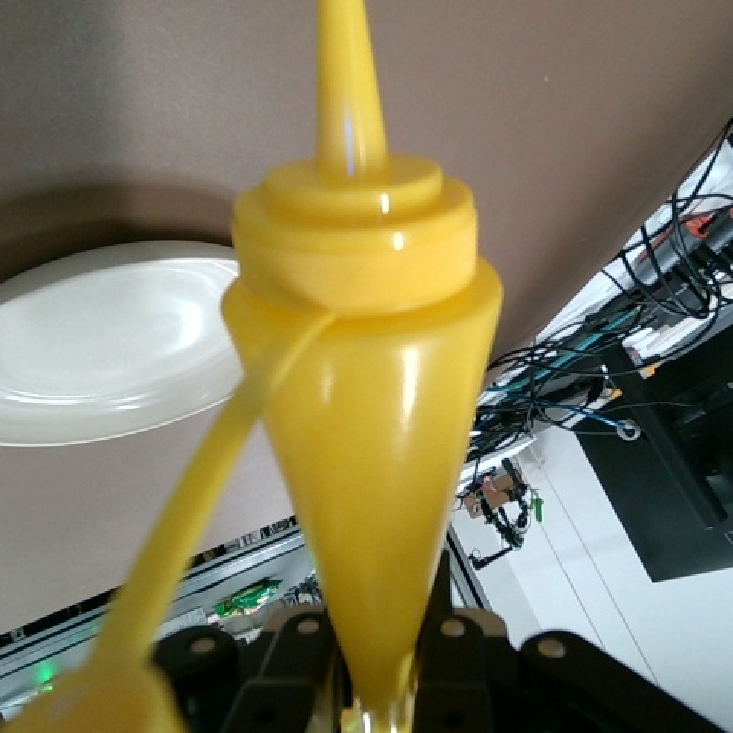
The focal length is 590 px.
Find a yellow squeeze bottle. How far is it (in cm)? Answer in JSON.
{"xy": [361, 232], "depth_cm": 7.5}
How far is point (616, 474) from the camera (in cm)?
143.0
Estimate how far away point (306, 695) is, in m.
0.092
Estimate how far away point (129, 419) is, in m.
0.406
